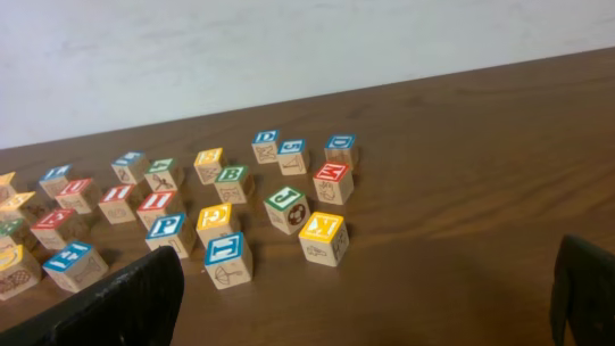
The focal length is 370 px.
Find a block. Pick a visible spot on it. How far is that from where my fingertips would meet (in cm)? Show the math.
Where the fingertips would meet: pixel (359, 277), depth ≈ 9.5 cm
Block: pixel (324, 235), depth ≈ 30.0 cm
Ahead = object depth − fingertip depth = 30.0 − 9.5 = 20.5 cm
Right of the fingertips ≈ -2.9 cm
Down from the fingertips ≈ 4.1 cm
Distance = √(ahead² + right² + down²) = √(20.5² + (-2.9)² + 4.1²) = 21.1 cm
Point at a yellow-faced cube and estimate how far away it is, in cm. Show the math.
Location: (21, 258)
Opposite edges: (20, 245), (20, 291)
Span in the image = 291 − 245 = 46 px
Actual span ≈ 4.2 cm
Distance from the camera = focal length × actual span ÷ span in the image = 370 × 4.2 ÷ 46 = 33.8 cm
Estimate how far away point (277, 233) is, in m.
0.353
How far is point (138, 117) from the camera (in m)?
0.624
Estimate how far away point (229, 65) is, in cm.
58.9
